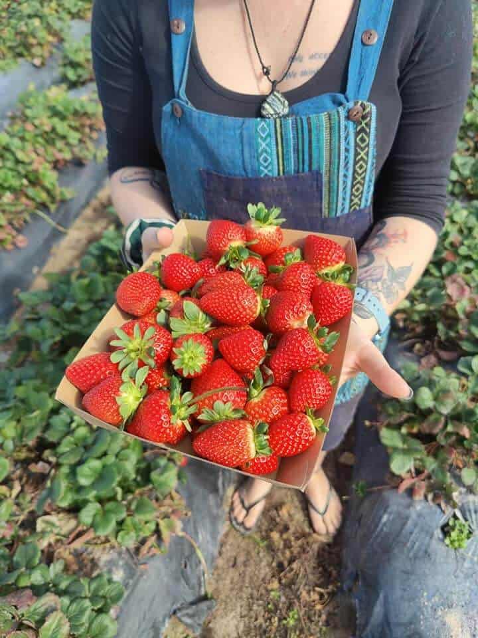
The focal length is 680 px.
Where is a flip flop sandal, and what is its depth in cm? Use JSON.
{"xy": [317, 508], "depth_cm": 162.6}
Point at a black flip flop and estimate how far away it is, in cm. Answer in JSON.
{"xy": [247, 510], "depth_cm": 164.7}
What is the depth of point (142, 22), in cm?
109.0
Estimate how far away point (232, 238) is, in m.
1.100
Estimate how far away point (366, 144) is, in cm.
110.3
